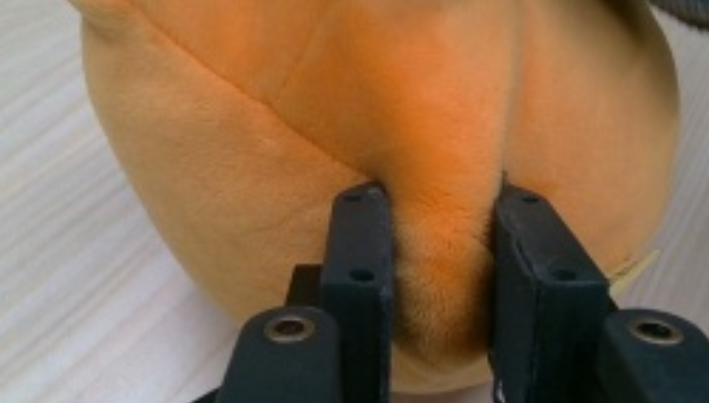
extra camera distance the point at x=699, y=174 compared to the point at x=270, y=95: 113 millimetres
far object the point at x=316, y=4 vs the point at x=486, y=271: The point at x=316, y=4
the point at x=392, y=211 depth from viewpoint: 96 millimetres
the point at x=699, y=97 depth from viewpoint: 244 millimetres
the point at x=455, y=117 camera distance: 92 millimetres
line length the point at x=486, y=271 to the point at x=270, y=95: 45 millimetres
